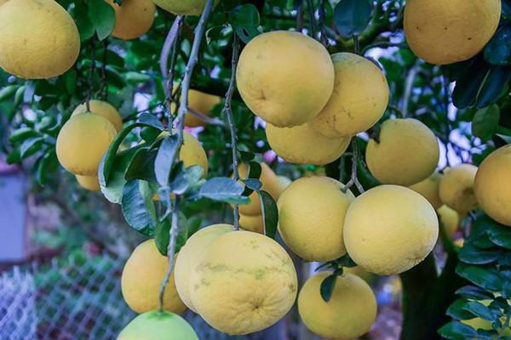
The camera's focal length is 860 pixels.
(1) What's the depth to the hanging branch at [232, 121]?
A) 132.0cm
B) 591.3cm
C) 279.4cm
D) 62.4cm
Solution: A)
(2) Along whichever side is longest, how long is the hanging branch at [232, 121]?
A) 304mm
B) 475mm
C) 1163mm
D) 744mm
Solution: A)
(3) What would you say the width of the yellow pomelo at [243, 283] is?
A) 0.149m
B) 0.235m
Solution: A)
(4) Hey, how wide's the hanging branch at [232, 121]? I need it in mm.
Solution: 8mm
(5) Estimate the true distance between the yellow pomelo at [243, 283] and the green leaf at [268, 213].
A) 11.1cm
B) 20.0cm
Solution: B)
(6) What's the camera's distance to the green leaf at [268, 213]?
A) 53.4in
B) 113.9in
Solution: A)
